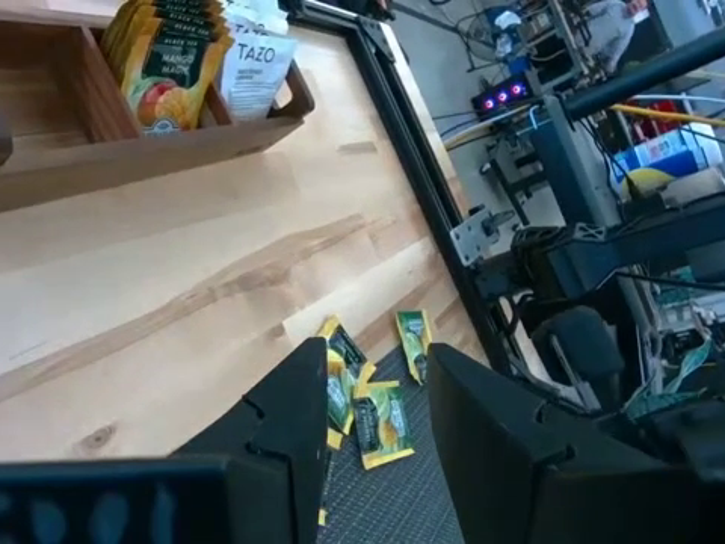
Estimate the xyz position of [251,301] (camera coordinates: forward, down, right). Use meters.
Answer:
(0.346, 0.021, -0.080)

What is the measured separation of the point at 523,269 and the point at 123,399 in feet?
1.600

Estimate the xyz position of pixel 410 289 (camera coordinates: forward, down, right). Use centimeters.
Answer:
(54.1, 1.9, 5.1)

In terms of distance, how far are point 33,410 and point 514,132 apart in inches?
37.40

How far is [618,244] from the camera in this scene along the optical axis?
0.540 metres

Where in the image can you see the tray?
(49, 142)

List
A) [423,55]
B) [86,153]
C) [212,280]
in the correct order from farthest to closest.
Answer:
[423,55]
[212,280]
[86,153]

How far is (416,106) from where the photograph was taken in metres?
0.736

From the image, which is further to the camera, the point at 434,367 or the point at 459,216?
the point at 459,216

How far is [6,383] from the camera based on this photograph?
210mm

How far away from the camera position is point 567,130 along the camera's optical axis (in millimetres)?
875

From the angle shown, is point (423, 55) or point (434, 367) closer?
point (434, 367)

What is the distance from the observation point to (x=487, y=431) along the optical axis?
0.075 metres

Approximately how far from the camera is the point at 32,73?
0.260 meters

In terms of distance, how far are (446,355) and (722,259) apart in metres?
0.882

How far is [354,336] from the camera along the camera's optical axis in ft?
1.413

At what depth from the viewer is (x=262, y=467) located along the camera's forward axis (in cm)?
4.9

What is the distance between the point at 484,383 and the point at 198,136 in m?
0.262
